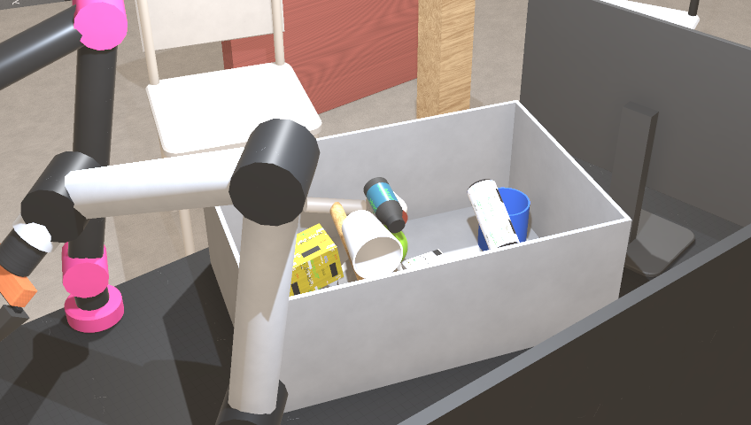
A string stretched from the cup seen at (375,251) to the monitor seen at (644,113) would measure 0.51 meters.
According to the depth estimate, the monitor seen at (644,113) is 1.71 meters from the camera.
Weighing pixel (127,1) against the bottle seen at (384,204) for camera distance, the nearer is the bottle seen at (384,204).
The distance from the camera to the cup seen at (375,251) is 1.66 meters.
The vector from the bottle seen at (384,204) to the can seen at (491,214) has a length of 0.19 meters.
